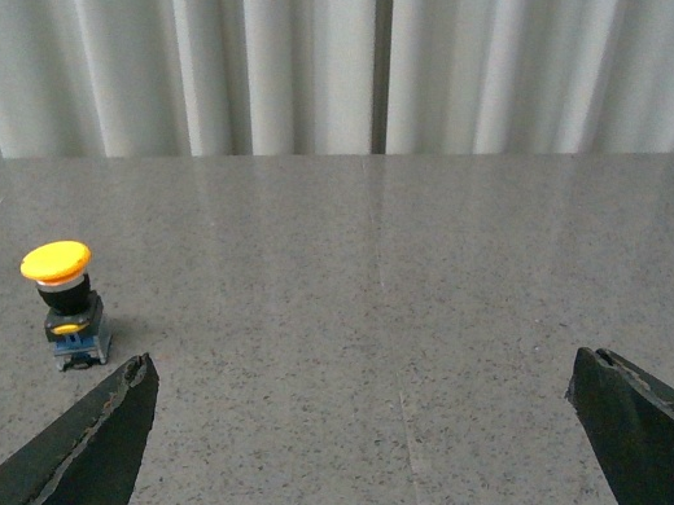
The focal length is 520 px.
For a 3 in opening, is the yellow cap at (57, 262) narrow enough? Yes
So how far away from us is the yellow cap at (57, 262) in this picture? Around 29.9 cm
